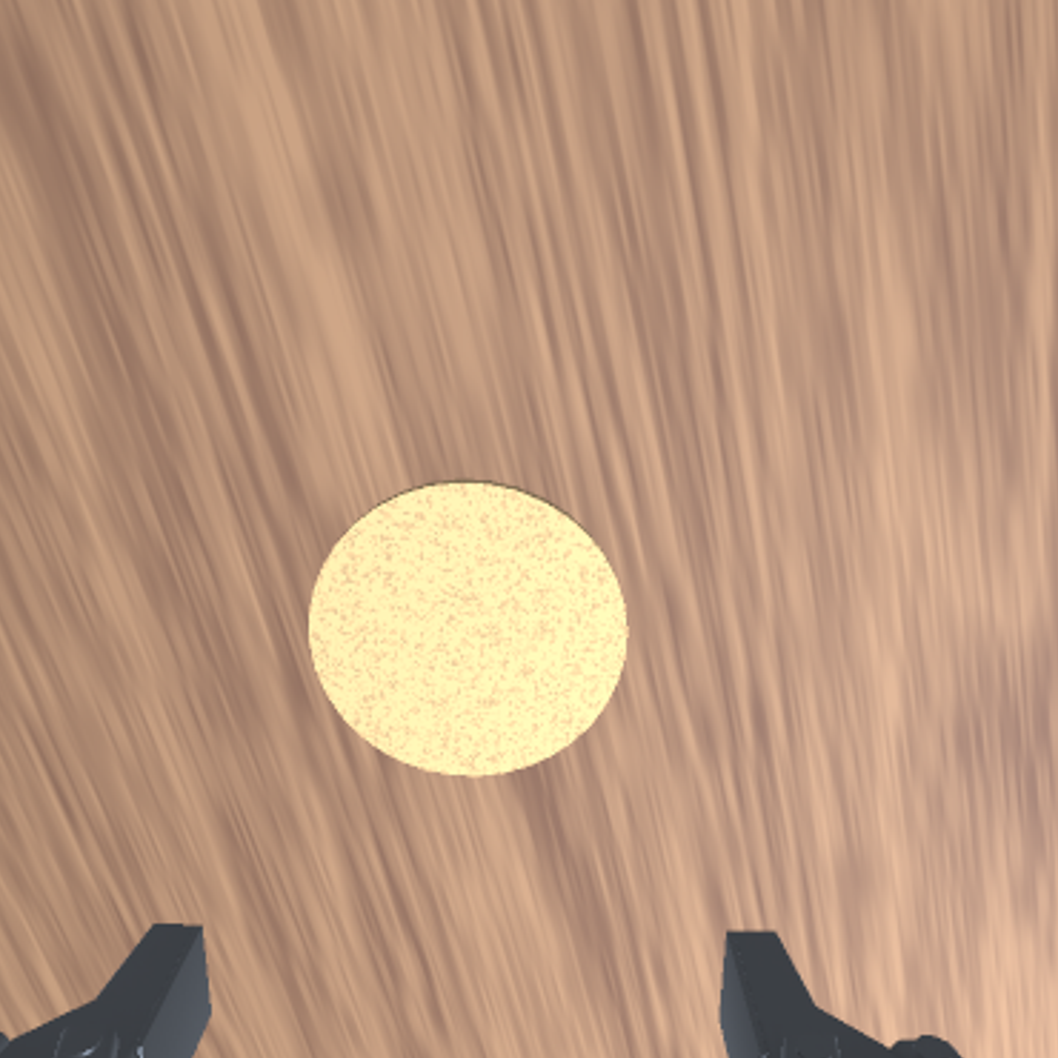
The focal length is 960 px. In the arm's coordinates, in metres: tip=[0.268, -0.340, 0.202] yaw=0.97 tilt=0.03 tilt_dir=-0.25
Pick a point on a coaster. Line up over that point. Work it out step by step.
Coaster: at (467, 627)
Going straight down, the gripper lands at: (494, 645)
Gap right in the image ≈ -0.007 m
Gap up in the image ≈ 0.005 m
Image right, in the arm's axes = (cos(yaw), sin(yaw)) = (cos(0.97), sin(0.97)) = (0.565, 0.825)
Image up, in the arm's axes = (-sin(yaw), cos(yaw)) = (-0.825, 0.565)
Move = gap right × image right + gap up × image up = -0.007 × (0.565, 0.825) + 0.005 × (-0.825, 0.565) = (-0.008, -0.003) m
Goal = tip + move = (0.268, -0.340) + (-0.008, -0.003) = (0.260, -0.343) m
Length of the move = √((-0.008)² + (-0.003)²) = 0.009 m
Lined up to begin with (within 0.02 m)? 0.009 < 0.02, so yes
